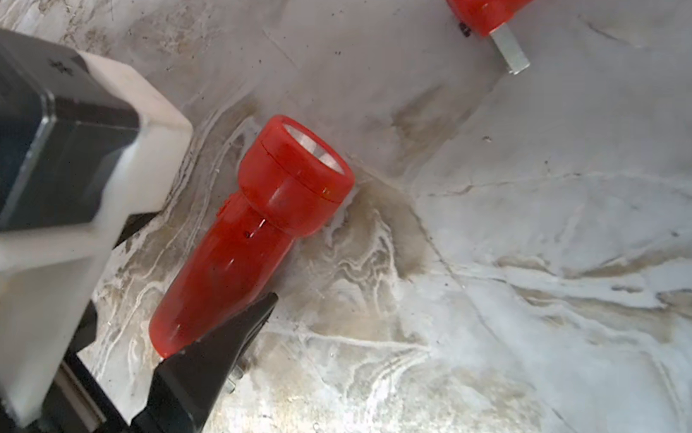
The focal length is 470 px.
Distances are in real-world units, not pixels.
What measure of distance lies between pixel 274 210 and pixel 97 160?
0.10m

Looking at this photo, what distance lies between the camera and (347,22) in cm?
22.5

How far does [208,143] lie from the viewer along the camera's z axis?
0.25m

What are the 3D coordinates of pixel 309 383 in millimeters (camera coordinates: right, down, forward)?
(-20, 75, 232)

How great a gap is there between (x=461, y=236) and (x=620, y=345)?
6.5 cm

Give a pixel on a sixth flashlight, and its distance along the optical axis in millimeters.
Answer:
[235,247], 204 millimeters

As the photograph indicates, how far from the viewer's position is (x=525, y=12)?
0.673ft

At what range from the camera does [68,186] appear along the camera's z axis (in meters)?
0.10

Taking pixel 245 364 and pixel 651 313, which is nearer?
pixel 651 313

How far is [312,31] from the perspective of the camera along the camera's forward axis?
23.0 cm

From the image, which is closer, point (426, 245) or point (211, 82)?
point (426, 245)

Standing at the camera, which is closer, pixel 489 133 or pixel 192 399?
pixel 192 399

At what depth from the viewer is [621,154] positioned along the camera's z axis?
19.8 centimetres

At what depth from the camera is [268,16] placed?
0.775 ft

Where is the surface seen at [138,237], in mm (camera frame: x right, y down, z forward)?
(-122, 12, 261)

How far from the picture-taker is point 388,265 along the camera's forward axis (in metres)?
0.22

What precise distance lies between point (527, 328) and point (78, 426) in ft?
0.55

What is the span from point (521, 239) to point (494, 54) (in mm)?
72
